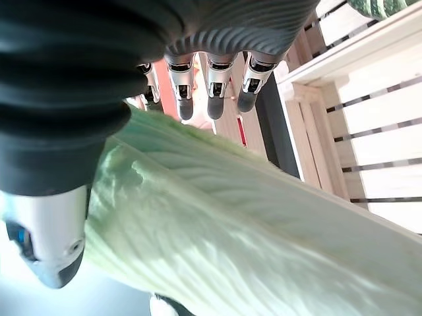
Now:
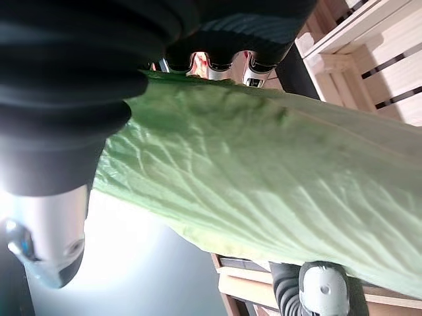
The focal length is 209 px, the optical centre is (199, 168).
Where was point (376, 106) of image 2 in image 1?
[335, 139]
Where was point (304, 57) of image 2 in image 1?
[278, 83]
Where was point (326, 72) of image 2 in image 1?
[296, 101]
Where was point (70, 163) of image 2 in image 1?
on the gripper
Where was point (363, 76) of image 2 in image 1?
[328, 110]
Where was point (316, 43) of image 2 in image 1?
[291, 71]
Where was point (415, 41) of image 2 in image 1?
[377, 86]
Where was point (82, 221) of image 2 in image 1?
on the gripper
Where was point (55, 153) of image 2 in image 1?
on the gripper
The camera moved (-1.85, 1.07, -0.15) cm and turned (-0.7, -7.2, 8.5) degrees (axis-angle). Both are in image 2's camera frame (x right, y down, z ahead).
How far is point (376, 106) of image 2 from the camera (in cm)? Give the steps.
Match in image 1: (335, 139)
Lens distortion: small
With the camera's turn undone = (335, 139) rotated by (0.7, 7.2, -8.5) degrees = (369, 110)
Parallax in x = 369 - 376 = -7 px, too small to triangulate
Estimated depth ≈ 50.5 cm
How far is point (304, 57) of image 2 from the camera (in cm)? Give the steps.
Match in image 1: (278, 83)
Lens distortion: small
With the camera's turn undone = (278, 83) rotated by (0.7, 7.2, -8.5) degrees = (295, 62)
Parallax in x = 295 - 304 = -9 px, too small to triangulate
Estimated depth ≈ 47.7 cm
